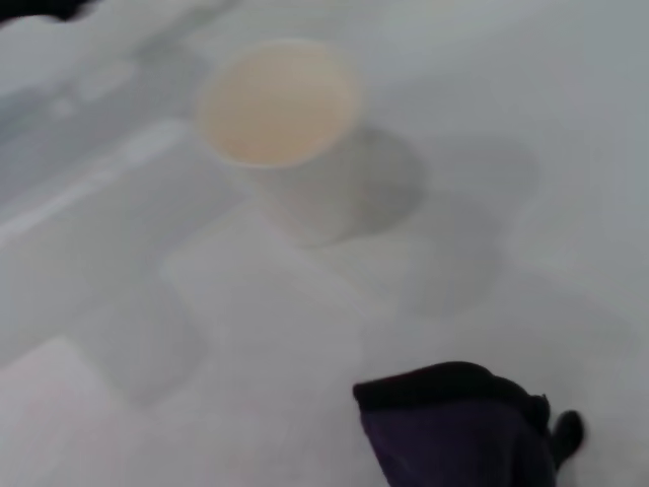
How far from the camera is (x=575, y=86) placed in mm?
328

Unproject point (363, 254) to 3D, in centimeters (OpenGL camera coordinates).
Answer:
(1.5, -0.4, -29.3)

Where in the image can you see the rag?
(456,432)

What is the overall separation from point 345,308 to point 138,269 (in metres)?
0.106

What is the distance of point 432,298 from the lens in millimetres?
277

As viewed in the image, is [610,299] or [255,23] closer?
[610,299]

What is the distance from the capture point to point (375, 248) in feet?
0.965

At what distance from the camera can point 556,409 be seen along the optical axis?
24.7cm

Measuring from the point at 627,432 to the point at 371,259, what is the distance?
12.7cm

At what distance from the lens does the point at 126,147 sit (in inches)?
13.66

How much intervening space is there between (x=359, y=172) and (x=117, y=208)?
0.425 feet

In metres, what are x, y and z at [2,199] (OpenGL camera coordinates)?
(-0.180, 0.025, -0.340)

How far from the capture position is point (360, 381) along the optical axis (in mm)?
262

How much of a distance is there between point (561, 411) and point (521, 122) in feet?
0.491

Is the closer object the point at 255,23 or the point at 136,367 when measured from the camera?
the point at 136,367

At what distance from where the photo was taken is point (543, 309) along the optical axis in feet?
0.880

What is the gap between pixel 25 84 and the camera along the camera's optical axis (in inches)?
15.12

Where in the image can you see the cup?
(280, 108)
